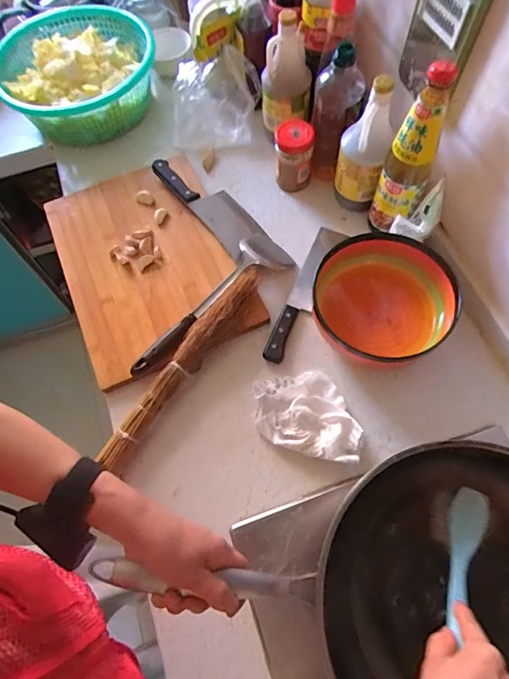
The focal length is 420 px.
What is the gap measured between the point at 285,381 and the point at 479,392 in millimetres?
276

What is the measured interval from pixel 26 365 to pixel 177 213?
113.1cm

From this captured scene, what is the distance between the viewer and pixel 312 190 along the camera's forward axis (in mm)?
789

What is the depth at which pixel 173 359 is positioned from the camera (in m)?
0.616

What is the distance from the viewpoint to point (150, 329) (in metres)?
0.673

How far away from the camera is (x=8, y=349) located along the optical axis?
1.543 meters

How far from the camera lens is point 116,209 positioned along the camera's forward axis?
2.528 ft

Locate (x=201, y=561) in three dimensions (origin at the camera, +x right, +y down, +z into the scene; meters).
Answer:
(-0.046, 0.193, 0.369)

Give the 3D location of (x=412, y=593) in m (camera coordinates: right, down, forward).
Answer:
(0.173, 0.279, 0.463)

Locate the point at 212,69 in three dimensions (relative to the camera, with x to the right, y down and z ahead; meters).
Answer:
(-0.080, -0.508, 0.796)

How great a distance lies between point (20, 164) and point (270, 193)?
1.691ft

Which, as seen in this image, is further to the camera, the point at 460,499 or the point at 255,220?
the point at 255,220

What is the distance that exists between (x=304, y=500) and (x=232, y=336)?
9.86 inches

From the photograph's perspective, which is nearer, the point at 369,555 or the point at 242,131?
the point at 369,555

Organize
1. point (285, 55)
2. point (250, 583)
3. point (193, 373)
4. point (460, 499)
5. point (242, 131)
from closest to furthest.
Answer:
point (250, 583), point (460, 499), point (193, 373), point (285, 55), point (242, 131)

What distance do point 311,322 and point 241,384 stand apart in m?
0.147

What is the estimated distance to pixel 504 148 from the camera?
0.516 m

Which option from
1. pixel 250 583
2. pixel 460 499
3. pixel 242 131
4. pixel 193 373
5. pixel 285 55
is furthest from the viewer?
pixel 242 131

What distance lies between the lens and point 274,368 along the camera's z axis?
658 millimetres

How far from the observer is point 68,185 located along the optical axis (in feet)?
2.800

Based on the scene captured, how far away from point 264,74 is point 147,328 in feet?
1.611

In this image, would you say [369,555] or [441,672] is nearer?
[441,672]

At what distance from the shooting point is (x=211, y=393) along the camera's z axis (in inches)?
25.39
